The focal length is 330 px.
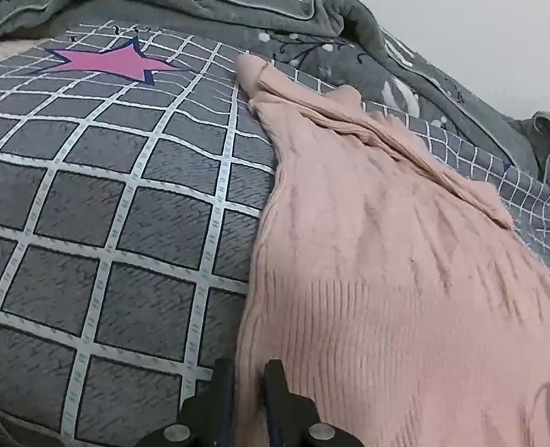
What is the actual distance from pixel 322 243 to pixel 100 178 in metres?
0.11

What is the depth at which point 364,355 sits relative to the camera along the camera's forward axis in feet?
0.39

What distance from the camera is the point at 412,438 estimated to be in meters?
0.10

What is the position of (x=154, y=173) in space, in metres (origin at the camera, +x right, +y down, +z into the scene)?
(-0.057, -0.026, 0.148)

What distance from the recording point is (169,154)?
6.34 inches

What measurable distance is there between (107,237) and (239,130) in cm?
12.5

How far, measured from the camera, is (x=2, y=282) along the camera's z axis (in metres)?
0.10

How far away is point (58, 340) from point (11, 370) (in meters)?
0.02

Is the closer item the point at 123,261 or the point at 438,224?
the point at 123,261

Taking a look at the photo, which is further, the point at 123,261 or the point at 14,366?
the point at 123,261

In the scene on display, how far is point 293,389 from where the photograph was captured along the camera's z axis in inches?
4.08

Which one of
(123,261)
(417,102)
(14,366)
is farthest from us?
(417,102)

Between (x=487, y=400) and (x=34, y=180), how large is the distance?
25.6cm

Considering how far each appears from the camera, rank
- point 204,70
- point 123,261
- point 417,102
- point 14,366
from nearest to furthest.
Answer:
1. point 14,366
2. point 123,261
3. point 204,70
4. point 417,102

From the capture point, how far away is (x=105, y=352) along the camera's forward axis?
101 millimetres

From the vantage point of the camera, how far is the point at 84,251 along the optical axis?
11.7 cm

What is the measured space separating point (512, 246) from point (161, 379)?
347 millimetres

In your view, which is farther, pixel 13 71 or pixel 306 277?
pixel 13 71

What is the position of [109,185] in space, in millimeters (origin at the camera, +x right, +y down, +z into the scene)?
(-75, -20, 135)

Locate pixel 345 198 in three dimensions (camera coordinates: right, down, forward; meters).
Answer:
(0.040, -0.015, 0.183)

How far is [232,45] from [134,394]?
521 mm

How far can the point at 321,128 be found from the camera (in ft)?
0.90

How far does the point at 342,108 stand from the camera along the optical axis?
321mm
